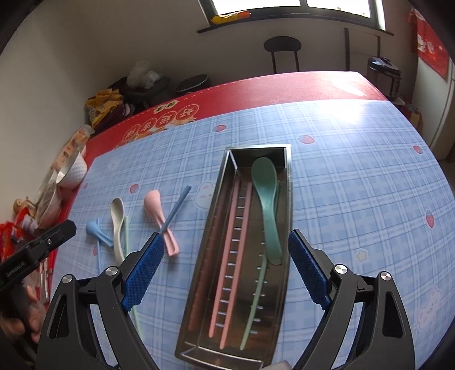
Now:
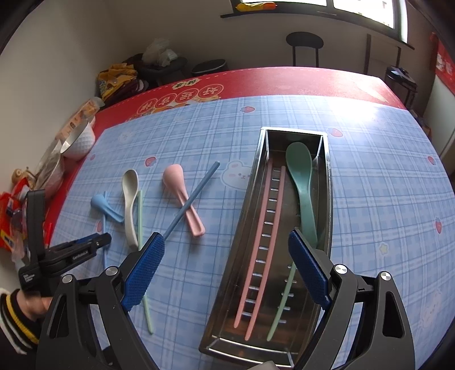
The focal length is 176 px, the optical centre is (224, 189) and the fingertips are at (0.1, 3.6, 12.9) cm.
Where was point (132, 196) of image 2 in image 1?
[119, 222]
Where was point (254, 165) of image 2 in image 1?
[216, 186]
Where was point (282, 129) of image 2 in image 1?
[247, 146]
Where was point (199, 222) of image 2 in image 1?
[174, 243]
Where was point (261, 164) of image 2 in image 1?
[226, 184]
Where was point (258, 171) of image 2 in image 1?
[220, 192]
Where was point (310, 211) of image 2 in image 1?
[273, 226]
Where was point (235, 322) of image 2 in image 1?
[209, 332]
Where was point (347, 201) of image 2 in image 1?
[318, 211]
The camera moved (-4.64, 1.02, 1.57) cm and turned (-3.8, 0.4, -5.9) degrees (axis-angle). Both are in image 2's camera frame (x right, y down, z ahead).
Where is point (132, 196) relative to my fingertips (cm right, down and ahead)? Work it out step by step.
Match in image 1: (119, 222)
Lens distortion: too large to triangulate
Depth ≈ 26.8 cm
Right of the camera ≈ -15.5 cm
Down from the camera ≈ 1.2 cm
Offset = (right, down, depth) − fingertips = (-15.5, 1.2, 26.8) − (0.1, 3.6, 12.9) = (-15.6, -2.4, 13.9) cm
If I closed now, would that point be between the fingertips? no
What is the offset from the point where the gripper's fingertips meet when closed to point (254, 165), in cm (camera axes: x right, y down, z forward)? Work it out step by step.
Match in image 1: (216, 186)
Lens distortion: small
With the camera's turn undone = (216, 186) rotated by (3.8, -0.4, 5.9) degrees = (216, 173)
Shift in x = 216 − 254 = -38 px
Pixels from centre = 216 − 224 = -8 px
Depth = (focal length × move right − pixels from centre × move ahead) ÷ shift = (176 × (-4.64) − (-8) × 1.57) ÷ (-38) = (-816.64 − (-12.56)) ÷ (-38) = -804.08 ÷ (-38) = 21.2 cm
Right of the camera = (x − centre x) × depth ÷ focal length = (254 − 224) × 21.2 ÷ 176 = 3.6 cm
Down from the camera = (y − centre y) × depth ÷ focal length = (165 − 189) × 21.2 ÷ 176 = -2.9 cm
Offset = (right, down, depth) − fingertips = (3.6, -2.9, 21.2) − (0.1, 3.6, 12.9) = (3.5, -6.5, 8.3) cm
If I closed now, would that point be between the fingertips? no
